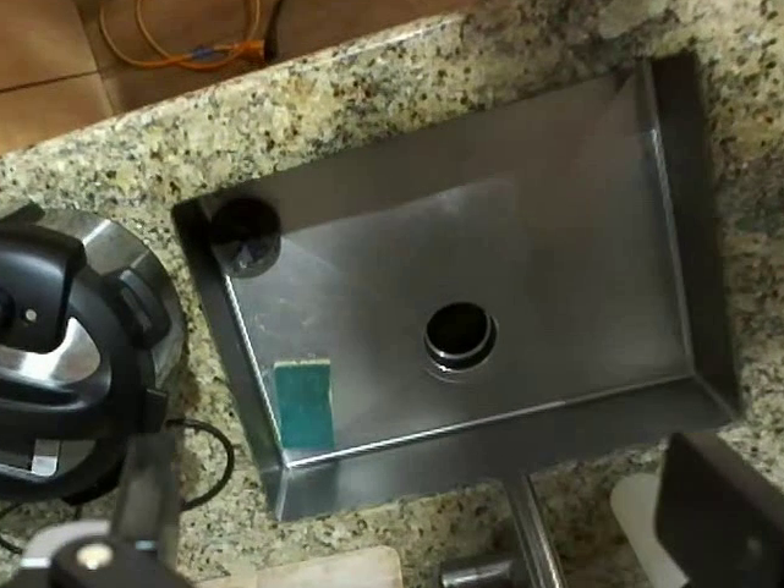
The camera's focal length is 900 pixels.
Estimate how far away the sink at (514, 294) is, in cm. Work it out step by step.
Real size ≈ 54.0 cm
Edge pixels: (228, 380), (716, 234)
Apparent size = √((716 - 228)² + (380 - 234)²) = 509 px
Distance from the camera = focal length × real size / apparent size = 900 × 54.0 / 509 = 95.5 cm
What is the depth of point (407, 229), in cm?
105.9
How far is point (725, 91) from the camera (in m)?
0.829
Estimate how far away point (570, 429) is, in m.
1.059
